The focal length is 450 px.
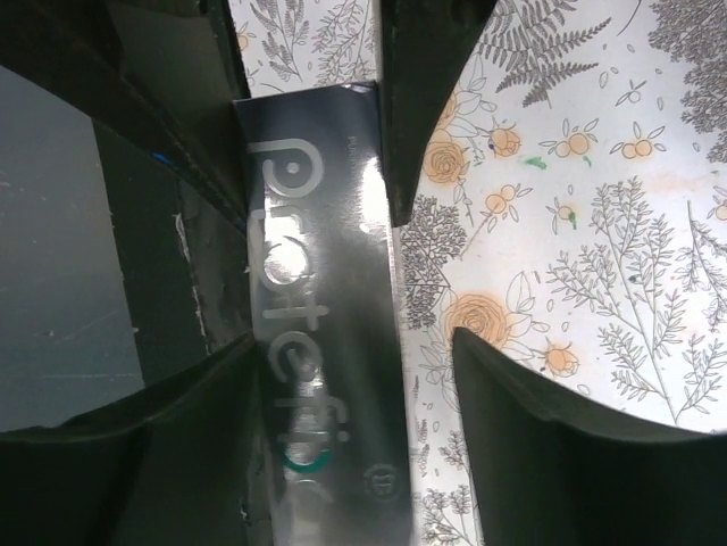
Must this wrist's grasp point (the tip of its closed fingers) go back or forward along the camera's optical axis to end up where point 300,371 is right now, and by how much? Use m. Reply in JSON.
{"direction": "back", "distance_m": 0.020}

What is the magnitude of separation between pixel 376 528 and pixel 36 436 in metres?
0.108

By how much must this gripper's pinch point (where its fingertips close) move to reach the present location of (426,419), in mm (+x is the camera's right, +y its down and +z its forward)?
(42, 72, 137)

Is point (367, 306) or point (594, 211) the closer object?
point (367, 306)

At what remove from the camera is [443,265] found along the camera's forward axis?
0.937 feet

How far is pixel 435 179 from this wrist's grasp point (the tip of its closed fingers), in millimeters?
167

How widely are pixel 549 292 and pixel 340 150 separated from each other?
0.648 ft

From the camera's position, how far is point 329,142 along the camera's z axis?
0.124 metres

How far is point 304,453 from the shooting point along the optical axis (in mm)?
131

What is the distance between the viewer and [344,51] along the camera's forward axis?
29.9cm

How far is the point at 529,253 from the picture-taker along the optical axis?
0.906 feet

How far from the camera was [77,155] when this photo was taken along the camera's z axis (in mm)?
336

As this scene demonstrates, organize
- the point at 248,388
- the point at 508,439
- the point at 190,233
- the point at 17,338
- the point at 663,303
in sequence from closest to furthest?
1. the point at 508,439
2. the point at 248,388
3. the point at 663,303
4. the point at 190,233
5. the point at 17,338

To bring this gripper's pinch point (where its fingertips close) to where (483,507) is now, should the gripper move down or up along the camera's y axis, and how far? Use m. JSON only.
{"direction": "down", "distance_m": 0.037}

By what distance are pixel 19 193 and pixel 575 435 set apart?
0.422 m

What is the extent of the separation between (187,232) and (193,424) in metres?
0.260

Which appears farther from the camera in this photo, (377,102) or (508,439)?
(377,102)

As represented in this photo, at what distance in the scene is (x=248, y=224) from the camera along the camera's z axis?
0.129 meters

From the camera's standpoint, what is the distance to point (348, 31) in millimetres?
298

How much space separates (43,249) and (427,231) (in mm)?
293

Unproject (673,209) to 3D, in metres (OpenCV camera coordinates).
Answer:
(0.183, -0.040, 0.262)

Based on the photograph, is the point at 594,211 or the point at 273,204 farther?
the point at 594,211

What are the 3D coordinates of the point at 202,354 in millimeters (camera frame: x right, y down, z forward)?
(-114, 54, 315)

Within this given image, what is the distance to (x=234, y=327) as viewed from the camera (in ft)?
1.021

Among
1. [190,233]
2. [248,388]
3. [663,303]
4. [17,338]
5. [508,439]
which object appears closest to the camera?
[508,439]

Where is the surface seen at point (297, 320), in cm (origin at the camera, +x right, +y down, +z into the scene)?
(-1.9, 1.2, 12.8)

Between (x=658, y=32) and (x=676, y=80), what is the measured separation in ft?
0.102
